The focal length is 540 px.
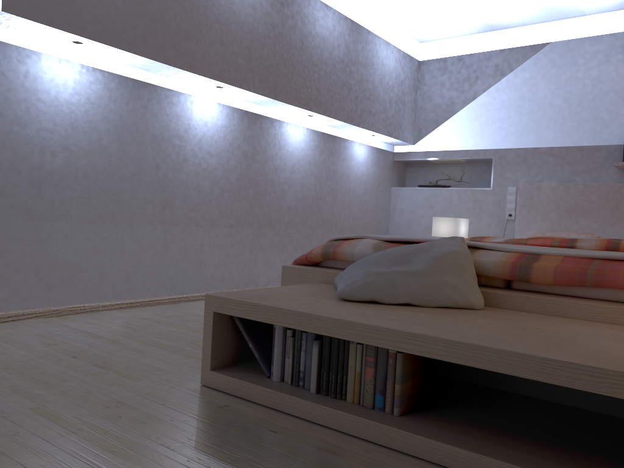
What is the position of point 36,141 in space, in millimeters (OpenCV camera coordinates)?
(-1348, -452, 2648)

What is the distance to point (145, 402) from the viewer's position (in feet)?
5.26

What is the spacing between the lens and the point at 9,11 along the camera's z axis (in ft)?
7.56

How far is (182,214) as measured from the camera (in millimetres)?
3392

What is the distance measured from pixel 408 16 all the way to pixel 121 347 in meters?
3.78

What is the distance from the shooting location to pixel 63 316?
109 inches

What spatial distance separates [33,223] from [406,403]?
6.81 ft

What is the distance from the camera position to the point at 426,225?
5279 millimetres

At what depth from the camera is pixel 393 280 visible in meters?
1.79

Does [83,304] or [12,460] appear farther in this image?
[83,304]

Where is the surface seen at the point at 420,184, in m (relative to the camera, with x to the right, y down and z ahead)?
(1.09, -0.49, 5.41)

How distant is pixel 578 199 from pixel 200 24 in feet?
10.5

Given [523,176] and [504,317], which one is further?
[523,176]

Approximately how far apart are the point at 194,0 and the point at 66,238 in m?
1.51

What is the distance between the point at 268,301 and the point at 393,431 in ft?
1.84

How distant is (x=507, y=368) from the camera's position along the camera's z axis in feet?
3.92

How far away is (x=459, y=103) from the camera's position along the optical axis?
16.7 feet

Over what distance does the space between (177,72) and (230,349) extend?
1.90 metres

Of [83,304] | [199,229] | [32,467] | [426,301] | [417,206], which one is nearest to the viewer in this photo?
[32,467]

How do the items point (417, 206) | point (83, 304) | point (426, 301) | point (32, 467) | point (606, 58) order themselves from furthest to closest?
1. point (417, 206)
2. point (606, 58)
3. point (83, 304)
4. point (426, 301)
5. point (32, 467)

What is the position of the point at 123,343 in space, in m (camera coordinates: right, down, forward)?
(-0.80, 0.47, 2.29)

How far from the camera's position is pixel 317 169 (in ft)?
14.7

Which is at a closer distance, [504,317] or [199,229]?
[504,317]
